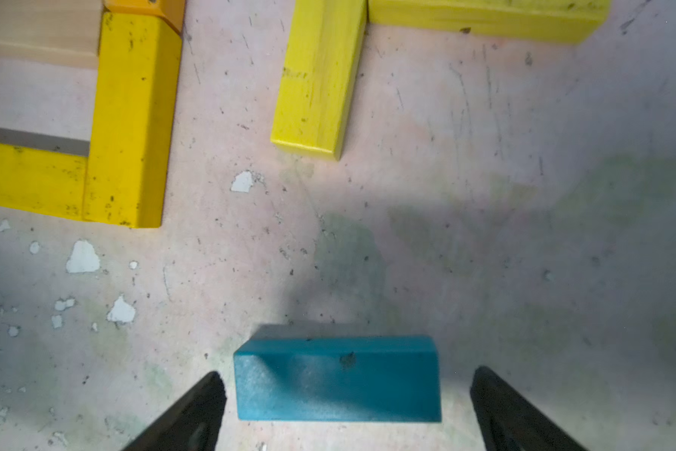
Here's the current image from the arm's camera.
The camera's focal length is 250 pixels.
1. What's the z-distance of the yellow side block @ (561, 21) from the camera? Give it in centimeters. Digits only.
10
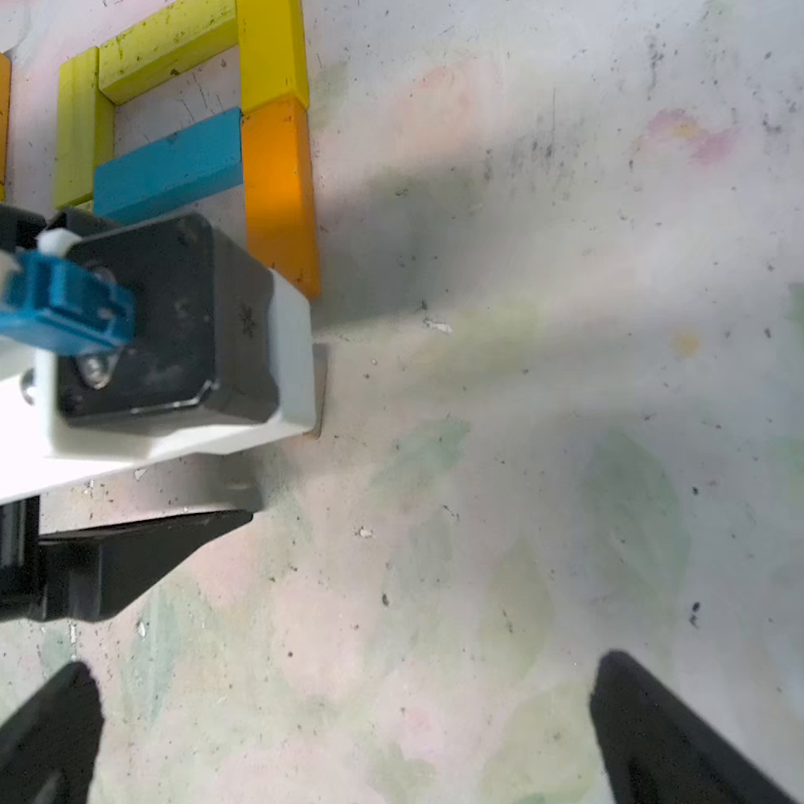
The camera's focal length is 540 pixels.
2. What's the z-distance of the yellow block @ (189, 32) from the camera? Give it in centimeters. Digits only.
28
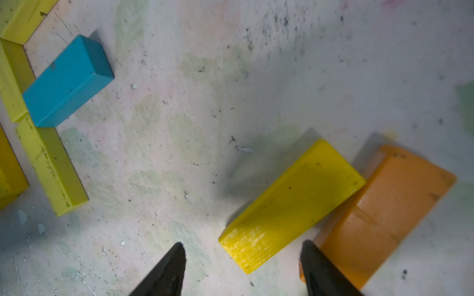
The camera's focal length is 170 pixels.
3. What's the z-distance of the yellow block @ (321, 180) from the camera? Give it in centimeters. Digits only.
9
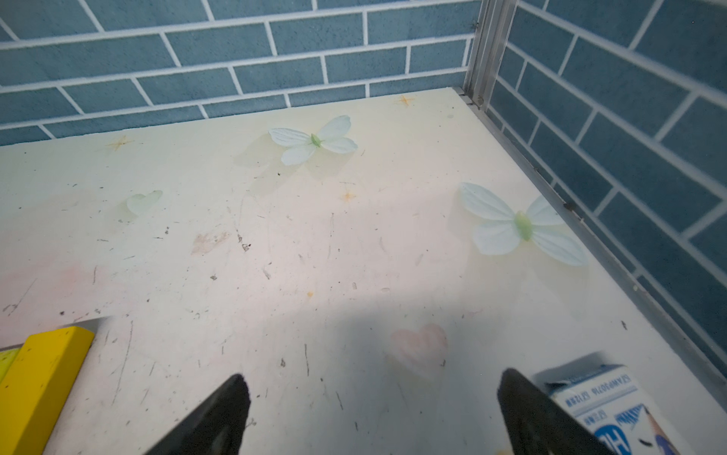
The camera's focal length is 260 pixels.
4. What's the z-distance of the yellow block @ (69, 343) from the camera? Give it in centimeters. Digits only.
16
